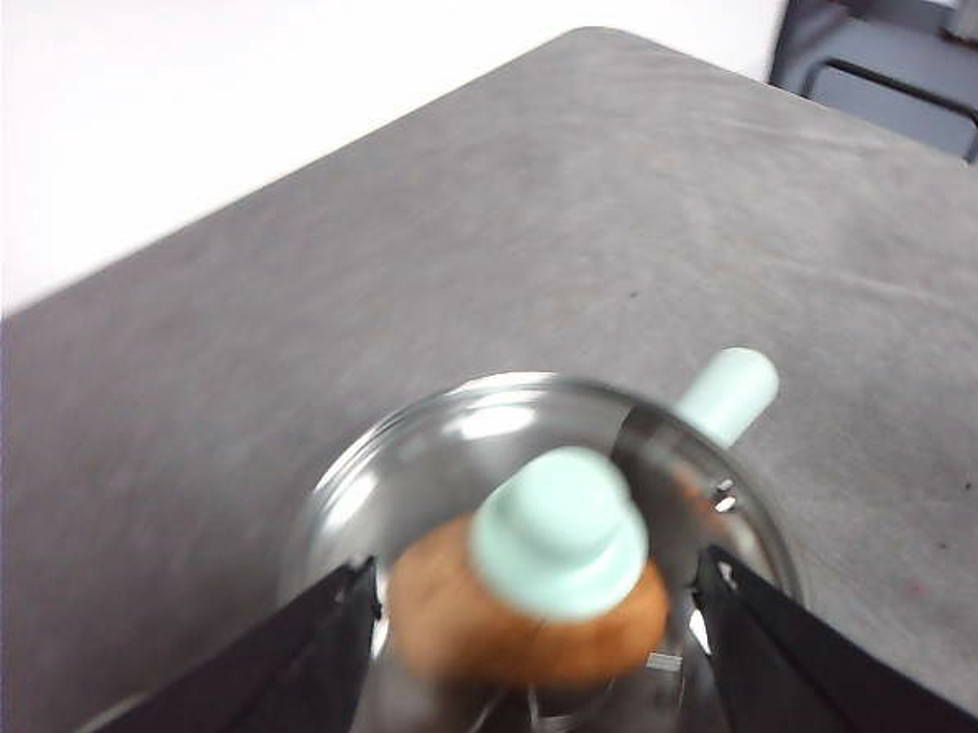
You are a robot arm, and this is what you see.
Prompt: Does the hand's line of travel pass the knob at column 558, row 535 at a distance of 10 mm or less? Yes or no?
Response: no

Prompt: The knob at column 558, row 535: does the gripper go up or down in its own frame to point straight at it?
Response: down

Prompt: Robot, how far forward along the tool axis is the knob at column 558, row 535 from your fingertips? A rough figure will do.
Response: about 67 mm

